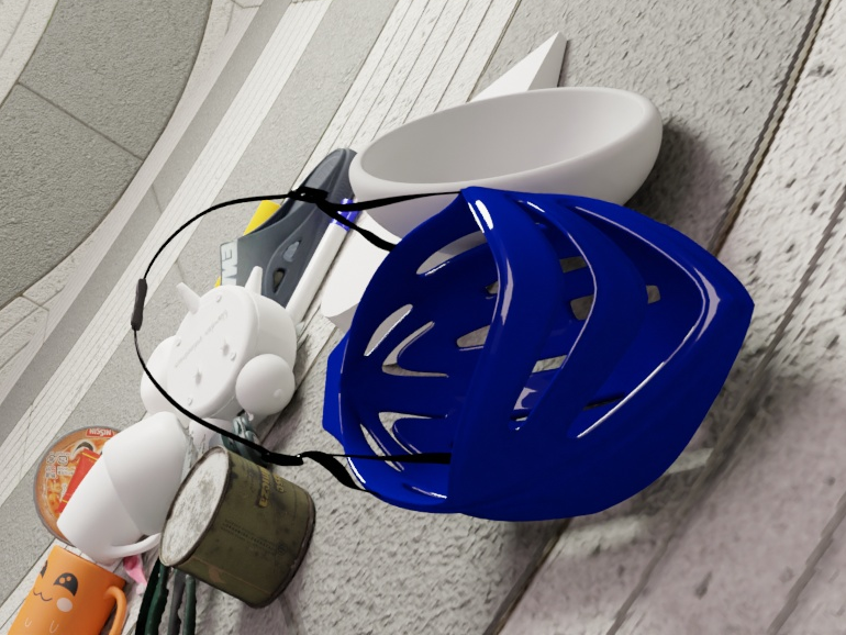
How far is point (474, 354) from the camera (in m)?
0.377
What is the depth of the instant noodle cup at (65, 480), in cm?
107.4
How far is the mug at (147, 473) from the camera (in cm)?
89.1
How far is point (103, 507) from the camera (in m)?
0.922
